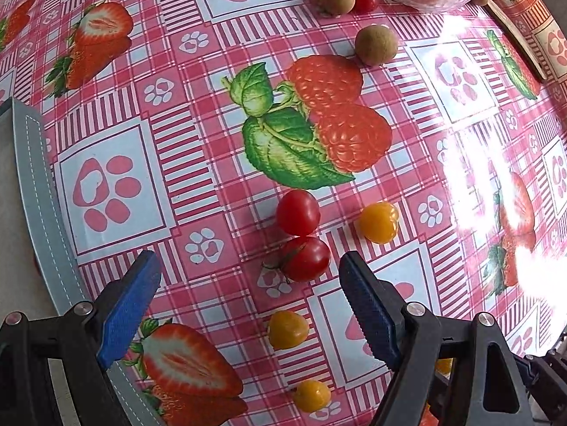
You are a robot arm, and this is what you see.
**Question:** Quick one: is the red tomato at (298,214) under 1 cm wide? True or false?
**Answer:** False.

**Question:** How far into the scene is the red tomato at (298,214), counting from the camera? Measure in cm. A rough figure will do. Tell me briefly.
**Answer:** The camera is separated from the red tomato at (298,214) by 12 cm.

